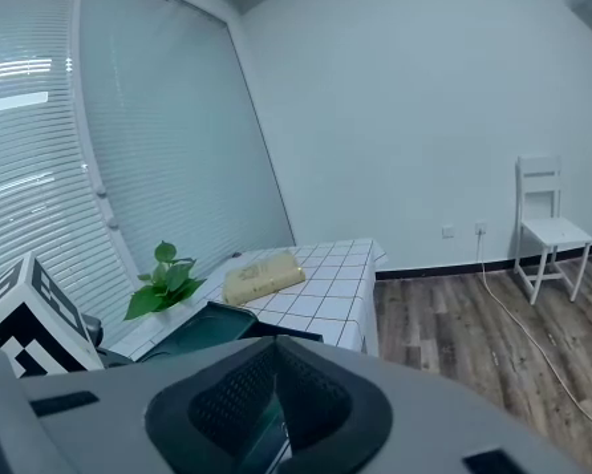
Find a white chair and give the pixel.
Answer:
[548, 225]

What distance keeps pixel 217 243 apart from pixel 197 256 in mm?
132

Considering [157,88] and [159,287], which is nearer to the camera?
[159,287]

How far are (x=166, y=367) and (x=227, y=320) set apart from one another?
0.985ft

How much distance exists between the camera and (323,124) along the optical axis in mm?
1306

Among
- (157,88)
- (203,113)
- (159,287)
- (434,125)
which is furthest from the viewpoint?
(434,125)

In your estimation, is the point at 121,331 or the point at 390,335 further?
the point at 390,335

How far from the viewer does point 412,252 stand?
60.42 inches

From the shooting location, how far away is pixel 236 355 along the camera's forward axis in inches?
3.15

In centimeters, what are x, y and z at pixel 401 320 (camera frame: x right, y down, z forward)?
(73.8, 57.2, 126.4)

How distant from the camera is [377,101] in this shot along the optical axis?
1191mm

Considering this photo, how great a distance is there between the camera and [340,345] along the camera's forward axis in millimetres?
304

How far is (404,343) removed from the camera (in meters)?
1.086

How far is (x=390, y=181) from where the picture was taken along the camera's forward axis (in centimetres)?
136.6

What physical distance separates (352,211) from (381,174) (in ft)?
1.120

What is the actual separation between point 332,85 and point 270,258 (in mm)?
1296

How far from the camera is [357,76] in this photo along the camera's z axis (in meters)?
1.150

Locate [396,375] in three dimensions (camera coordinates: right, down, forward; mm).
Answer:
(40, 53, 65)
